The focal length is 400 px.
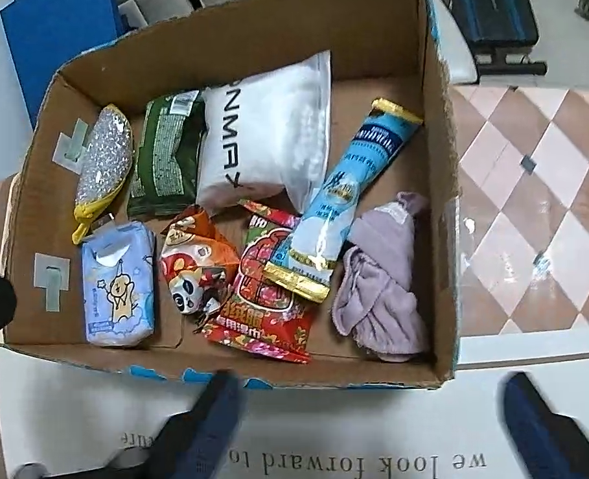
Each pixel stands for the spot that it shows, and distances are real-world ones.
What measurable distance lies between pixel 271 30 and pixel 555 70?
1.163 metres

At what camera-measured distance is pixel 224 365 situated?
27.1 cm

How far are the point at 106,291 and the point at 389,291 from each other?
23.3cm

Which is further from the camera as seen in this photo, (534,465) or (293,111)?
(293,111)

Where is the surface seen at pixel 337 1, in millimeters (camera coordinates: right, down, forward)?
(23, -167, 244)

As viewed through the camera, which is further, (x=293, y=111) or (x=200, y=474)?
(x=293, y=111)

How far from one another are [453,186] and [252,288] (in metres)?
0.150

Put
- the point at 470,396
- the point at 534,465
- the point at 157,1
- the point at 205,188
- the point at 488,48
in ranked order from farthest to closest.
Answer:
the point at 488,48
the point at 157,1
the point at 205,188
the point at 470,396
the point at 534,465

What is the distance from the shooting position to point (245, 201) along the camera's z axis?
0.984 ft

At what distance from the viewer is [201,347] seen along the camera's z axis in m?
0.317

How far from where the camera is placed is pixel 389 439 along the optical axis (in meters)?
0.263

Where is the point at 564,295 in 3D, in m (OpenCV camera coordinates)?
(0.202, 0.041, 0.250)

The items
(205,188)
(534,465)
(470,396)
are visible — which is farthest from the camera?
(205,188)

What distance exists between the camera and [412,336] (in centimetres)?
22.9

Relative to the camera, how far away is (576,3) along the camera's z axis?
103.2cm

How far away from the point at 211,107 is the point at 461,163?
0.204 metres

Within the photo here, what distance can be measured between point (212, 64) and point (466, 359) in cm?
31.4

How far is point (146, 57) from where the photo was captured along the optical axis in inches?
12.17

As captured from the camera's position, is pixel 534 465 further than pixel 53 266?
No

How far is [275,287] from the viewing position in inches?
10.61

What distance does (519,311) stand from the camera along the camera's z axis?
258 millimetres

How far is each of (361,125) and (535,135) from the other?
0.488 ft

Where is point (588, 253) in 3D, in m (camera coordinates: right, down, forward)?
(0.226, 0.008, 0.250)
